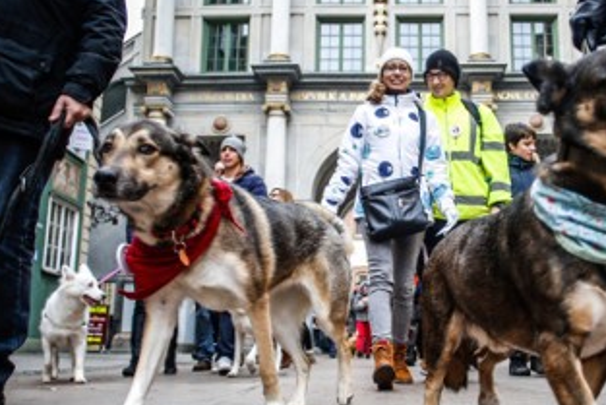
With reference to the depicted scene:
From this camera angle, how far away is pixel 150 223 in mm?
2864

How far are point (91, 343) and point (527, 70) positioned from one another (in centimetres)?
1578

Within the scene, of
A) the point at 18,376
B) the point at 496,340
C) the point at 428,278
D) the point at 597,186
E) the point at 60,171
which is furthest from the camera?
the point at 60,171

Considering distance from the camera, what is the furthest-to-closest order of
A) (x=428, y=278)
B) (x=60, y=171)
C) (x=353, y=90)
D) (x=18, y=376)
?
(x=353, y=90) → (x=60, y=171) → (x=18, y=376) → (x=428, y=278)

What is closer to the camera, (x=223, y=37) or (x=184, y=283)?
(x=184, y=283)

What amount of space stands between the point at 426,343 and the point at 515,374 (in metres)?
3.92

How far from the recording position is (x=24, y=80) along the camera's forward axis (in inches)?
130

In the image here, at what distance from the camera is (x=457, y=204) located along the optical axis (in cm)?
592

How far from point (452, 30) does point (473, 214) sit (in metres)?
17.3

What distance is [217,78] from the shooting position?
72.6 ft

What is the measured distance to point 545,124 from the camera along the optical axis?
20.8 m

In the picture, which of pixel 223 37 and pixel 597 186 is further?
pixel 223 37

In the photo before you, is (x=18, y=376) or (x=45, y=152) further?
(x=18, y=376)

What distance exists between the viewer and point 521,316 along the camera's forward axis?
6.80ft

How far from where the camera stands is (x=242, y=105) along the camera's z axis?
22.1m

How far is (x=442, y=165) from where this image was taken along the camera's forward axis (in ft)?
17.9

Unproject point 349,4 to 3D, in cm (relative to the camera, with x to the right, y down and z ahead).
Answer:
(161, -653, 2263)

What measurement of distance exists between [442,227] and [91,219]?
1568cm

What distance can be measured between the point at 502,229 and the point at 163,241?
4.56 feet

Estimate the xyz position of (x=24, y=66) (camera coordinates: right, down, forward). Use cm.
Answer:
(-123, -61, 330)

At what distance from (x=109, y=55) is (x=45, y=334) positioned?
3918mm

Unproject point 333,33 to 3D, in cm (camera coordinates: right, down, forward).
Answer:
(111, -559, 2277)

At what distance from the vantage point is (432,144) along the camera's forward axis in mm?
5437
